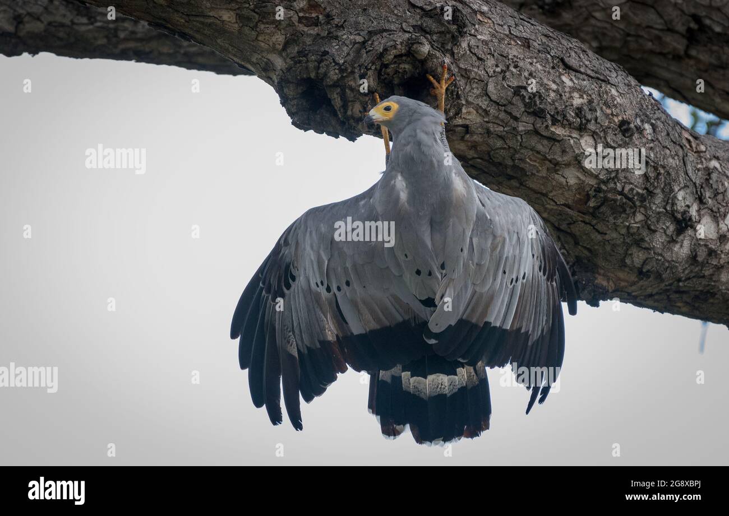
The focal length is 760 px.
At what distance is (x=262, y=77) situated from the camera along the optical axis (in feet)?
14.7

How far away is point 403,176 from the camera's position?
3734mm

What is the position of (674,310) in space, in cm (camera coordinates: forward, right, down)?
(535, 219, 37)

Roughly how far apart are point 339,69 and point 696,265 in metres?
2.66

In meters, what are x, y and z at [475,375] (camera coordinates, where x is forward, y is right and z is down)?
(4.48, 0.66, 0.70)

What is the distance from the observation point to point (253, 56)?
4332 mm

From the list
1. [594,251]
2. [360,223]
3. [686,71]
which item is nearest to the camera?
[360,223]

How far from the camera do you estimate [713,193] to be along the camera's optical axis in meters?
4.79

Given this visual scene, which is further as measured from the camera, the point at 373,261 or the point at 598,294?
the point at 598,294

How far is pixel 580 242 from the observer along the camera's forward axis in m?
4.71

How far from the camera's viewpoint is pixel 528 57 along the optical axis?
4227mm

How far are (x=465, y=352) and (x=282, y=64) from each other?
188 centimetres

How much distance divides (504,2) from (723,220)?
2272mm

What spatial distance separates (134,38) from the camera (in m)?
5.54

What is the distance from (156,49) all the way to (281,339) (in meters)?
2.57

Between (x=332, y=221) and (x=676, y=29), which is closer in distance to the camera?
(x=332, y=221)

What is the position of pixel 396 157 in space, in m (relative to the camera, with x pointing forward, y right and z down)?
(3.74, 0.16, -0.50)

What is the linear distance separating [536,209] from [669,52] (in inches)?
77.2

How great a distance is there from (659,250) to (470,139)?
147cm

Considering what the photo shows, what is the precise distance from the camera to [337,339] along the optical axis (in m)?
4.30

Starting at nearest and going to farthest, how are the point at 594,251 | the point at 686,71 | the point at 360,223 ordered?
the point at 360,223, the point at 594,251, the point at 686,71

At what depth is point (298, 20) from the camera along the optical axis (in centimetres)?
413

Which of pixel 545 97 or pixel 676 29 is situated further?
pixel 676 29
